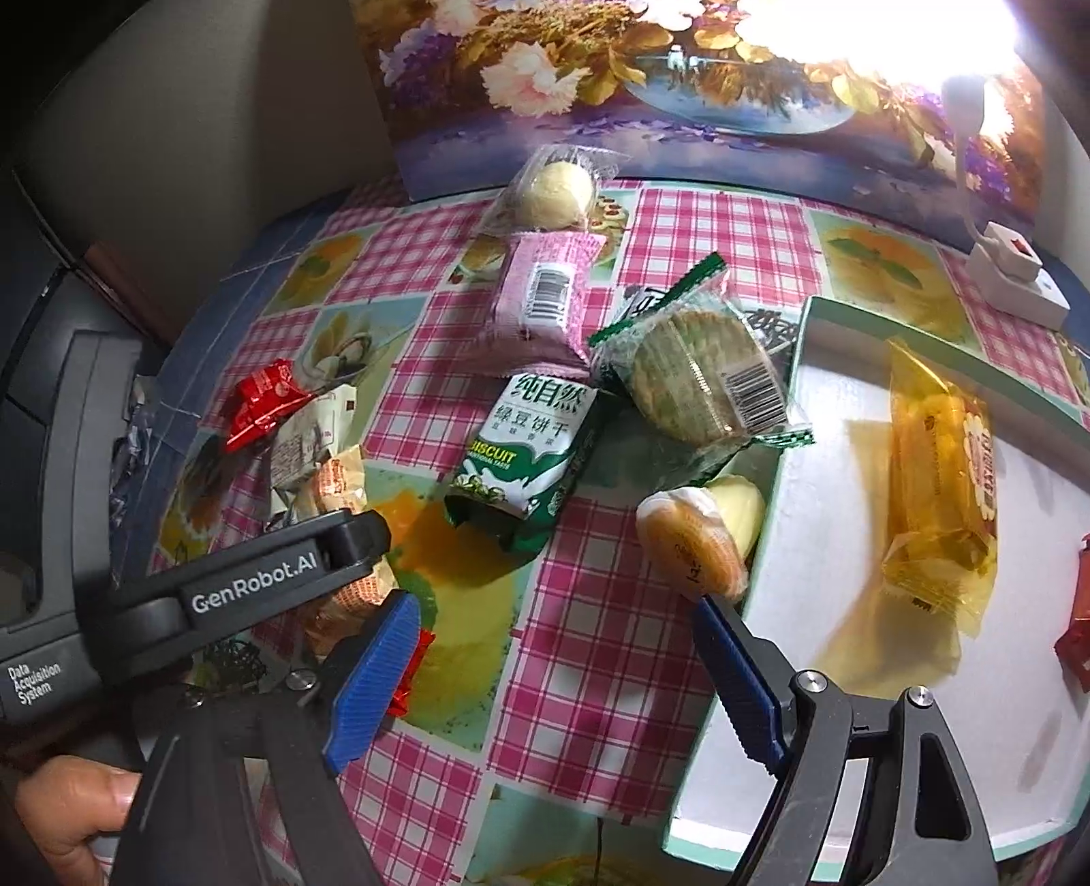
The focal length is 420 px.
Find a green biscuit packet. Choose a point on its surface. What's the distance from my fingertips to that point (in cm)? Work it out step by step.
Where the fingertips would meet: at (555, 595), depth ~ 12.9 cm
Green biscuit packet: at (516, 475), depth ~ 15.9 cm
Ahead = object depth - fingertip depth = 15.9 - 12.9 = 3.0 cm
Right of the fingertips ~ -1.4 cm
Down from the fingertips ~ -3.8 cm
Total distance = sqrt(ahead**2 + right**2 + down**2) = sqrt(3.0**2 + (-1.4)**2 + (-3.8)**2) = 5.0 cm
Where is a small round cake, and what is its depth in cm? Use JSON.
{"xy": [558, 198], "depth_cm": 22.4}
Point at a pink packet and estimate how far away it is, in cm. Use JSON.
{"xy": [531, 330], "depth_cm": 18.1}
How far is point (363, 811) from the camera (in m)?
0.139
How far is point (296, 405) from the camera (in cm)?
23.0
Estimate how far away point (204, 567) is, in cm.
7.3
